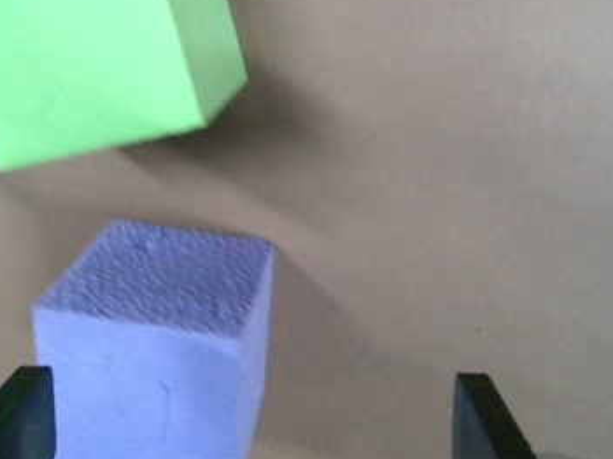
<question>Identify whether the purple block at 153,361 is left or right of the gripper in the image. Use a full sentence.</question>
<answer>The purple block at 153,361 is positioned to the gripper's left.</answer>
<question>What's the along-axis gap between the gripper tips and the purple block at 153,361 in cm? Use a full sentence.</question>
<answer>The fingertips would come level with the purple block at 153,361 after a forward move of 2.6 cm.</answer>
